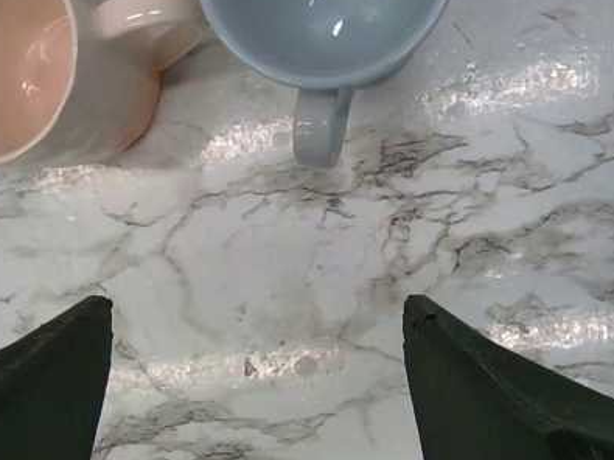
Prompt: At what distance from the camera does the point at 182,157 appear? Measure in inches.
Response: Somewhere near 12.1in.

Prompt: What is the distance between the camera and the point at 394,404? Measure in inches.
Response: Close to 11.9in.

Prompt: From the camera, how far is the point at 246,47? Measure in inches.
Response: I'd say 8.0in.

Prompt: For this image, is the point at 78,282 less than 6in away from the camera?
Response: no

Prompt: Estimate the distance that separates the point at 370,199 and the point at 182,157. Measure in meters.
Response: 0.097m

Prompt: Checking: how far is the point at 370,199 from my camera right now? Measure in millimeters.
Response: Estimated at 294mm.

